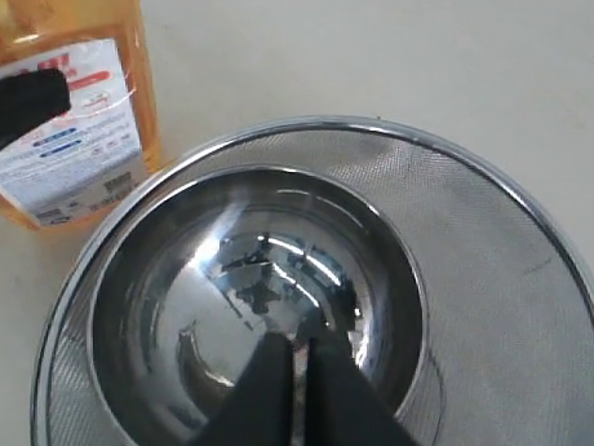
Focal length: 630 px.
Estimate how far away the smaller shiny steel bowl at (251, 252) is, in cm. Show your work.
Physical size ≈ 13.8 cm
Edges: (94, 298), (423, 344)
Size in pixels = √((423 - 94)² + (344 - 298)²) = 332 px
Depth = focal length × physical size / size in pixels = 630 × 13.8 / 332 = 26.2 cm
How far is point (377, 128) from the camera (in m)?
0.296
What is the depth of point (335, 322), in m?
0.277
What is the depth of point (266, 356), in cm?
10.4
